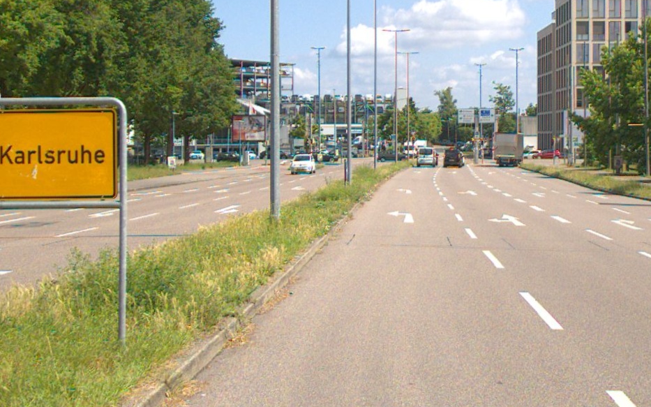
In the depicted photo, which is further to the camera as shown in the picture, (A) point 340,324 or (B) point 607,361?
(A) point 340,324

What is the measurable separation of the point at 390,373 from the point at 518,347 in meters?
1.63

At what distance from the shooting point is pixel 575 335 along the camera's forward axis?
9.72m

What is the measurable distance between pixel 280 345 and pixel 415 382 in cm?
166

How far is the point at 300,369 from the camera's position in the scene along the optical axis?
314 inches

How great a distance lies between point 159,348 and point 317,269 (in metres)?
7.96

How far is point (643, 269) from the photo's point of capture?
1607 cm

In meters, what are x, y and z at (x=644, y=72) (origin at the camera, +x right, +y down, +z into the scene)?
(21.59, -8.46, 74.70)

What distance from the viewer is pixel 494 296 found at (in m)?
12.7

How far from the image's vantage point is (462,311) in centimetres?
1134

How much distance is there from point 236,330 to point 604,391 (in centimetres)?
349

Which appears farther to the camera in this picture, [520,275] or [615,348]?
[520,275]

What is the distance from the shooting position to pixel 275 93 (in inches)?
830

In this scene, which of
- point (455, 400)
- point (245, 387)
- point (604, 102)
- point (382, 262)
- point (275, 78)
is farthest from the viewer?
point (604, 102)

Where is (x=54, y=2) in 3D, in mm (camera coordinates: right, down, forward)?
(-12389, -8812, 52842)

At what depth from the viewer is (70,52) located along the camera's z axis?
174 feet

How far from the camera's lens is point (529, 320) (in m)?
10.8

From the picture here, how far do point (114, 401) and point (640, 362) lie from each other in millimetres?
4223

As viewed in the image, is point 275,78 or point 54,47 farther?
point 54,47

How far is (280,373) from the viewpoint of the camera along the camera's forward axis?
7.80 m

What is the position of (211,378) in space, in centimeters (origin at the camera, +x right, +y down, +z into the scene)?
(-76, 113, 778)

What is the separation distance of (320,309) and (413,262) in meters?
5.82

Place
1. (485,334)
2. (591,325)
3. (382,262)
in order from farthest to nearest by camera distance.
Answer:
1. (382,262)
2. (591,325)
3. (485,334)
